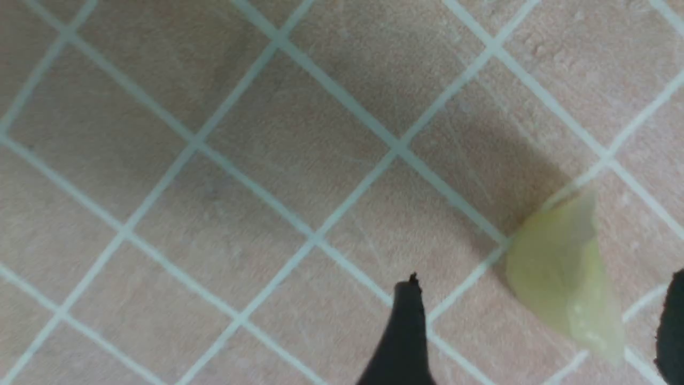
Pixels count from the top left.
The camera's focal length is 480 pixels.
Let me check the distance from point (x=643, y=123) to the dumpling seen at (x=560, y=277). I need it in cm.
5.6
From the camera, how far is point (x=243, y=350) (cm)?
17.4
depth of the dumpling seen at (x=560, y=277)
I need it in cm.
14.1
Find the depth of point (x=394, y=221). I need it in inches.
6.3
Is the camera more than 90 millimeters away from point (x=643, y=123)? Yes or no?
Yes
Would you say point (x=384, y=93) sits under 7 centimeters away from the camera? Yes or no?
No
